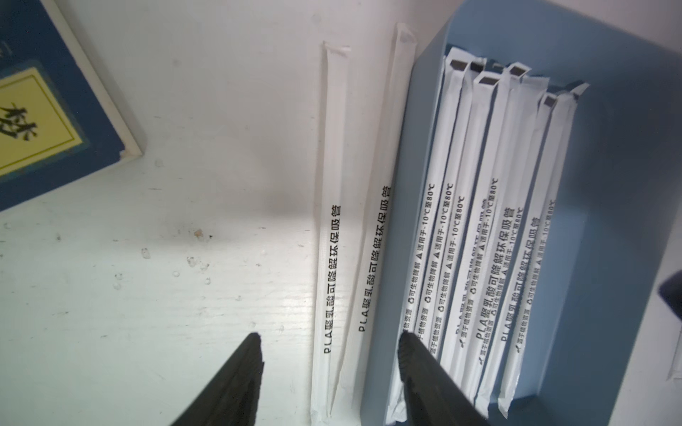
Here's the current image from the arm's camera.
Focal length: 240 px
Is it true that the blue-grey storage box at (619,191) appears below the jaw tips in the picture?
No.
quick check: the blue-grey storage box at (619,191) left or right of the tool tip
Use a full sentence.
With the gripper as reference, the blue-grey storage box sits to the right.
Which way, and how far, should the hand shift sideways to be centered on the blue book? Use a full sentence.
Measured left/right from the fingertips, the blue book sits 11.7 cm left.
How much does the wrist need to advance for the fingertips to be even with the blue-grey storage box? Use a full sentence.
Along the gripper's pointing direction, the blue-grey storage box lies ahead of the fingertips by 10.6 cm.
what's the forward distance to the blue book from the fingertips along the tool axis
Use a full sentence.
Depth-wise, along the approach, the blue book lies in front of the fingers by 4.2 cm.
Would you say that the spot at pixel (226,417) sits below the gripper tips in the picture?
Yes.
